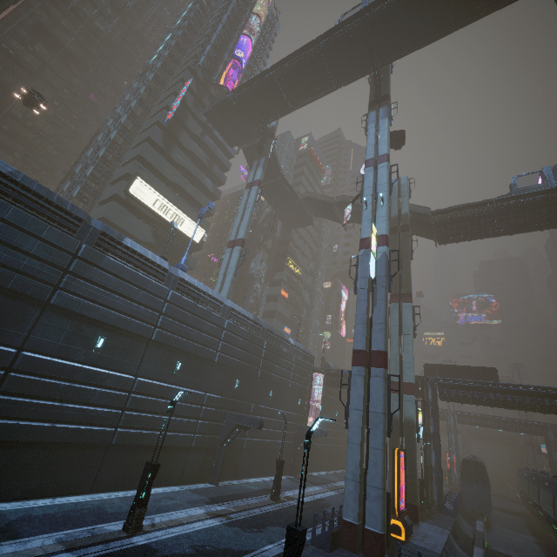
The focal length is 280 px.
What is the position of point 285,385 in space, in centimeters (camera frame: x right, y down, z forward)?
(81, 1169, 3055)

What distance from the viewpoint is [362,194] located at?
25.0 metres

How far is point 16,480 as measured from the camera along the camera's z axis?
1244 cm

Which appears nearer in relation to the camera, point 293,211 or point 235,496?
point 235,496

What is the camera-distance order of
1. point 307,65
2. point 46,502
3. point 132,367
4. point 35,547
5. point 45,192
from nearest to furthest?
point 35,547, point 46,502, point 45,192, point 132,367, point 307,65

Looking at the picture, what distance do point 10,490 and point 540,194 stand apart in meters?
45.2

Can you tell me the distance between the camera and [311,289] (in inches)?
2450

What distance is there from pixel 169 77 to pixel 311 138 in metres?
34.6

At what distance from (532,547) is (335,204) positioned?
42.7 m

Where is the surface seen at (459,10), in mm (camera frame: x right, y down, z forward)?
(16625, -24599, 25516)

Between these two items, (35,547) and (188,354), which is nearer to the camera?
(35,547)

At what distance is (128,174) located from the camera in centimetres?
3036

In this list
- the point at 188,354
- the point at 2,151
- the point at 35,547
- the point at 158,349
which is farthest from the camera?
the point at 2,151

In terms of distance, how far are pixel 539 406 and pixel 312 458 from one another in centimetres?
2396

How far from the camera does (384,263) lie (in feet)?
66.7

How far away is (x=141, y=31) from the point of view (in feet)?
207

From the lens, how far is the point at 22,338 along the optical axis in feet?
42.8

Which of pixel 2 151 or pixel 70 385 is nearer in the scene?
pixel 70 385

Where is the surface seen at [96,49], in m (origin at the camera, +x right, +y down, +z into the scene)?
(-36.54, -45.96, 55.81)

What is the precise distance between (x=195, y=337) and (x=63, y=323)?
8460mm

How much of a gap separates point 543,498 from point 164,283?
4044 cm

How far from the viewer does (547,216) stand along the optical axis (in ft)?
93.0

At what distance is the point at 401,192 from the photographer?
3569cm
